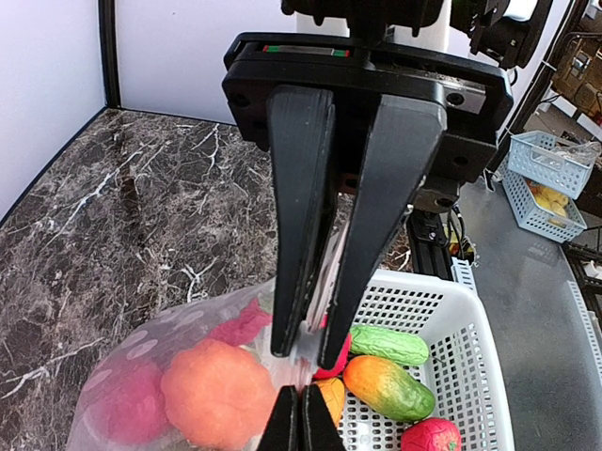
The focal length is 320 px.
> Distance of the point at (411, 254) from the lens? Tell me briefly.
Looks like 530 mm.
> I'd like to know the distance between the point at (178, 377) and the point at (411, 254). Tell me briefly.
approx 446 mm
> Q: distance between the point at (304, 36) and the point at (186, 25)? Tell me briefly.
Roughly 659 mm.
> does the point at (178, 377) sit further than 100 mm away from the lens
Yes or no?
yes
